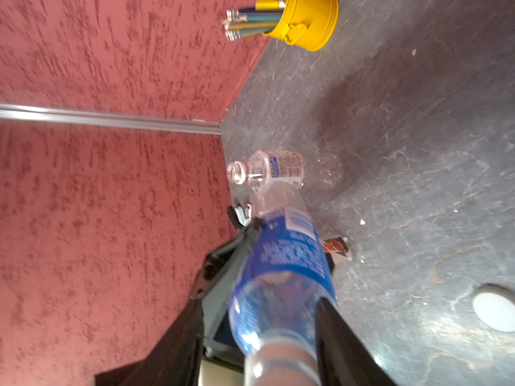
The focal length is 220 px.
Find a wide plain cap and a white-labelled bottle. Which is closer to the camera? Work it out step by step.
Wide plain cap: at (498, 312), depth ≈ 23.4 cm
White-labelled bottle: at (268, 170), depth ≈ 31.0 cm
Comparison: 23.4 < 31.0
Answer: wide plain cap
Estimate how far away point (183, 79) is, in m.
0.68
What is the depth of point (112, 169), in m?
0.72
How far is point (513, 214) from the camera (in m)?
0.23
